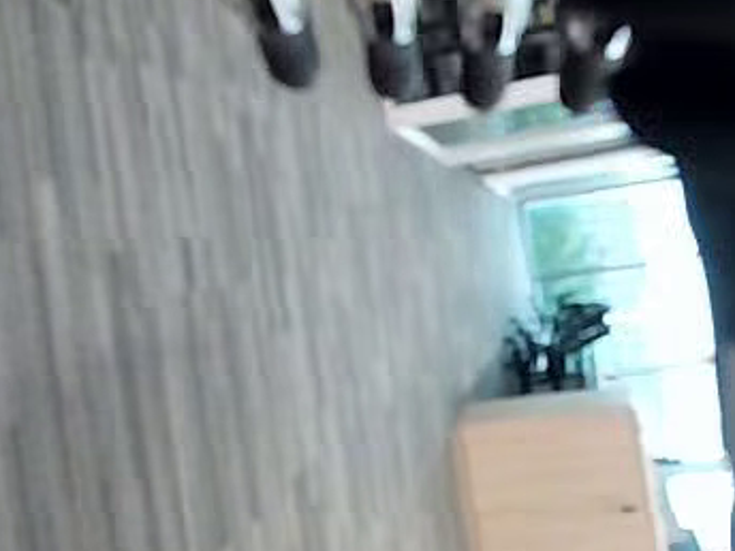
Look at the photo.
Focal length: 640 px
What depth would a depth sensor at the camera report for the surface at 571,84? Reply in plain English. Estimated at 178 mm.
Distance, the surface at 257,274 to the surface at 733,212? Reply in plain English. It comes to 1470 mm.
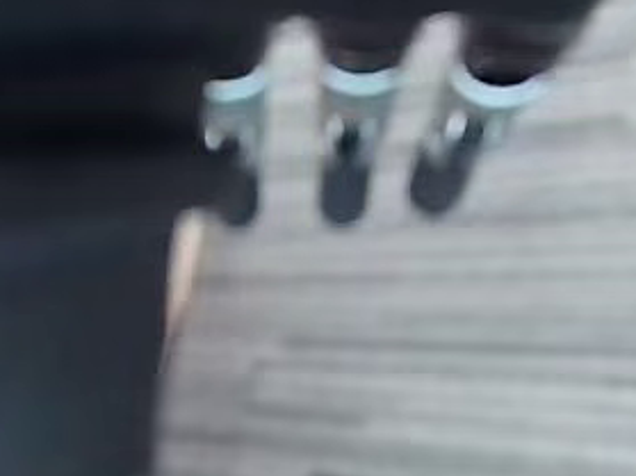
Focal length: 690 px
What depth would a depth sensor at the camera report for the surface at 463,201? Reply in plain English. Estimated at 738 mm.
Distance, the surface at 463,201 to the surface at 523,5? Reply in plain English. It comes to 657 mm.
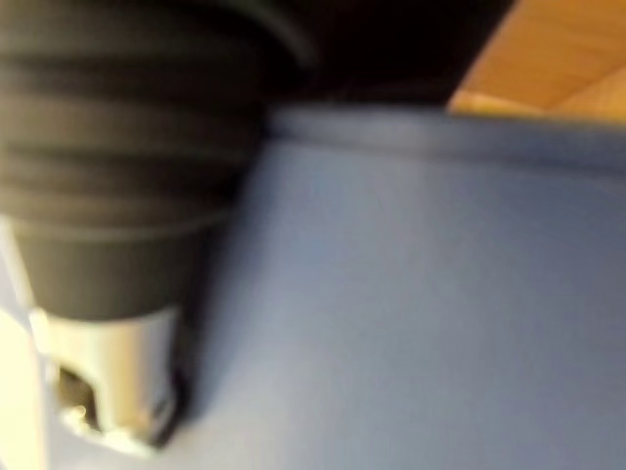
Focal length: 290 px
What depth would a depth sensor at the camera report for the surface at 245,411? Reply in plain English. Estimated at 151 mm.
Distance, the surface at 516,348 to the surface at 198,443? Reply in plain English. It comes to 167 mm.
